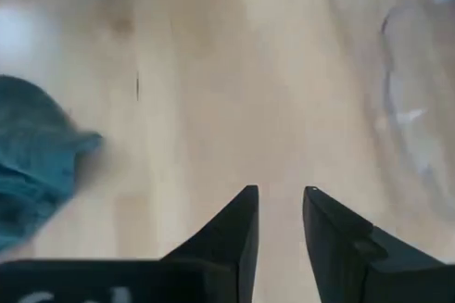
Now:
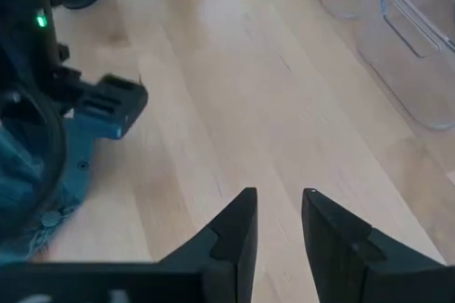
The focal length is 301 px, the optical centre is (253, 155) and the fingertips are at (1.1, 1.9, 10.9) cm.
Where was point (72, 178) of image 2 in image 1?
[57, 177]
